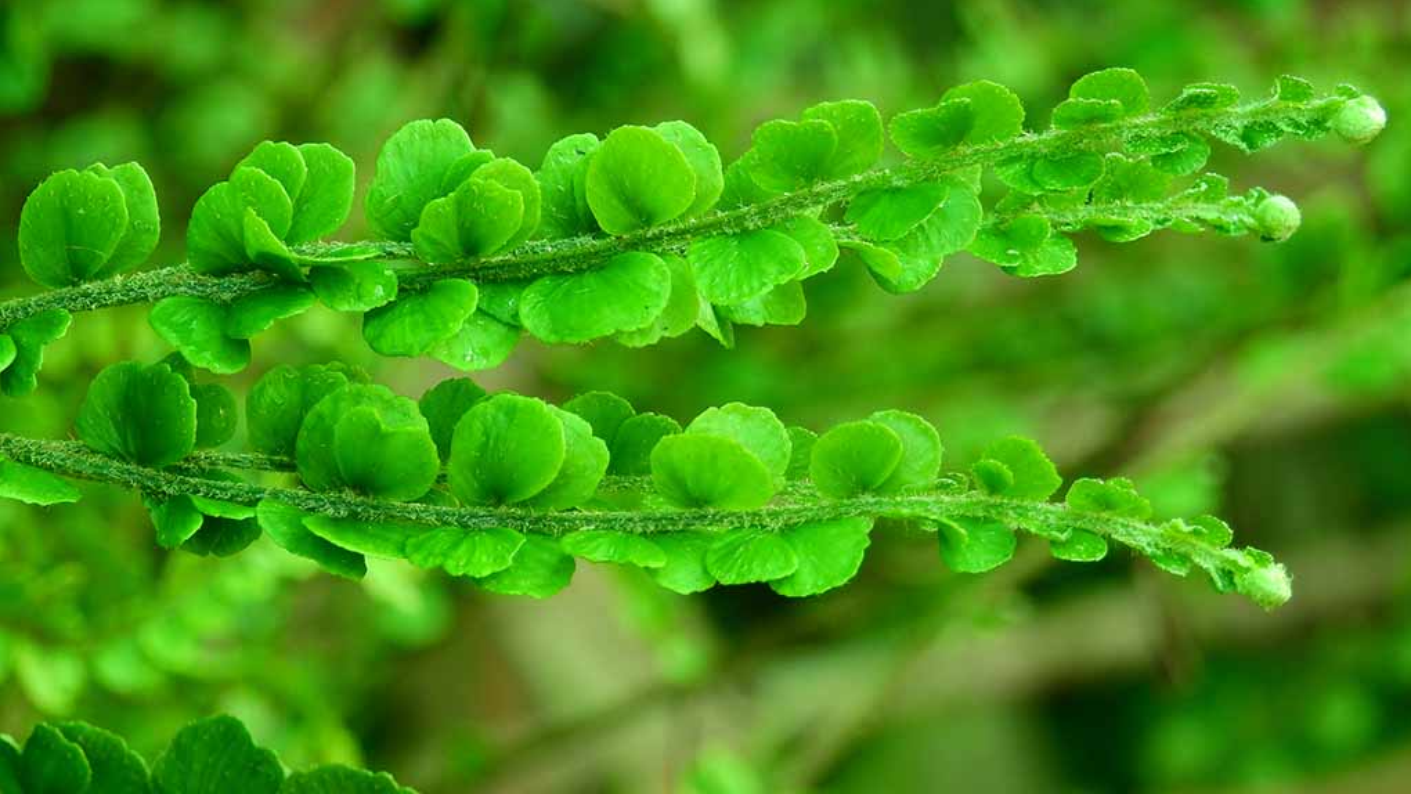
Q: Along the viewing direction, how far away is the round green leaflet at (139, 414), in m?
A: 0.232 metres
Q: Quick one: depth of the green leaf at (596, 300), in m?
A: 0.224 metres
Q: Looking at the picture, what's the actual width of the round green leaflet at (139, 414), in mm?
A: 12 millimetres
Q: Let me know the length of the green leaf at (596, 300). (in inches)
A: 0.6 inches
